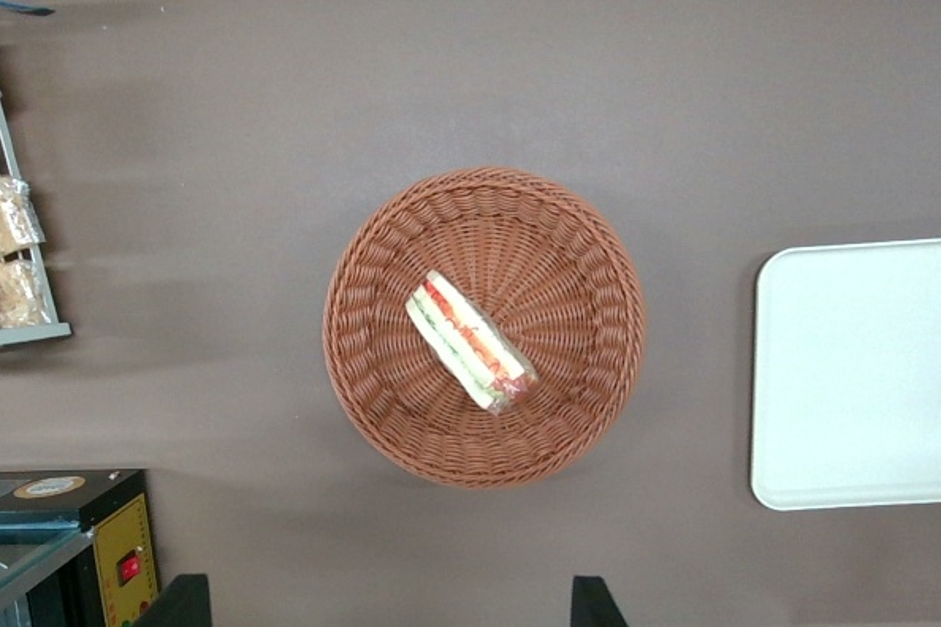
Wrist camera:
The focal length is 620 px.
Right now, the sandwich at pixel 474,344 is 37.0 cm from the gripper tips.
